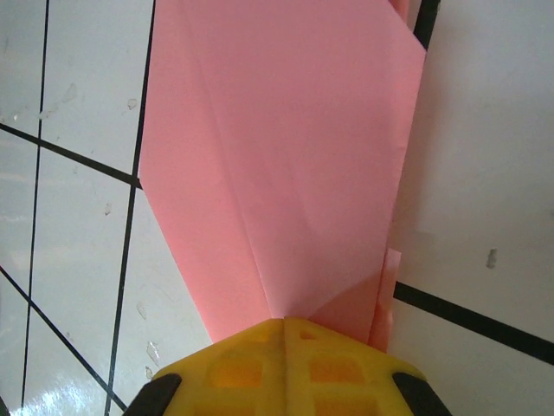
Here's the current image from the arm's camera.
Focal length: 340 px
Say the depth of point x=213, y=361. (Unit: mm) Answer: From where the picture was taken, point x=213, y=361 is about 69 mm away.
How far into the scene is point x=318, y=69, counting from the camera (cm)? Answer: The depth of point x=318, y=69 is 8.0 cm.
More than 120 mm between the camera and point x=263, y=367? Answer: No
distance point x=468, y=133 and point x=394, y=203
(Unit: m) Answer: Taking depth into account, point x=468, y=133 and point x=394, y=203 are 0.020 m apart.
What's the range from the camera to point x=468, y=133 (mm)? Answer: In this image, the depth of point x=468, y=133 is roughly 68 mm.
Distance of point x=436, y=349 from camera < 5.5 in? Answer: Yes
